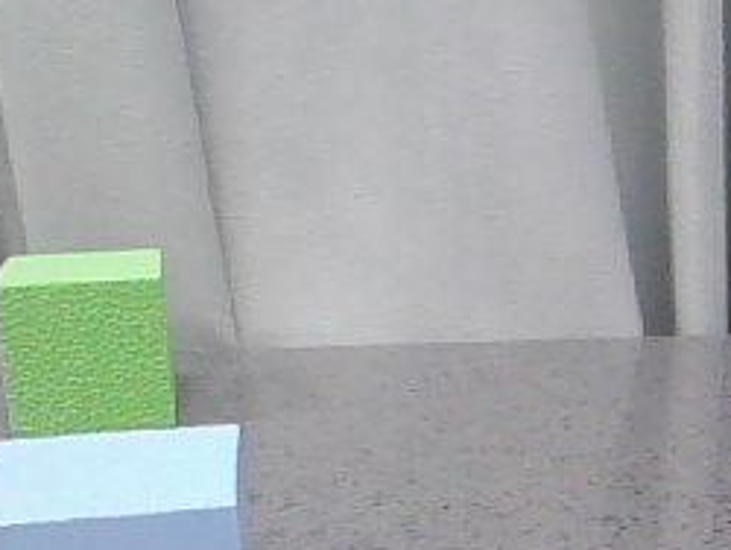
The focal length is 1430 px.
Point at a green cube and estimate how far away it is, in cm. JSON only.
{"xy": [86, 340], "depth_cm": 54.7}
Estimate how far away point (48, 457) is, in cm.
33.9
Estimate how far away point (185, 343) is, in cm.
68.2
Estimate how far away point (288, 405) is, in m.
0.597
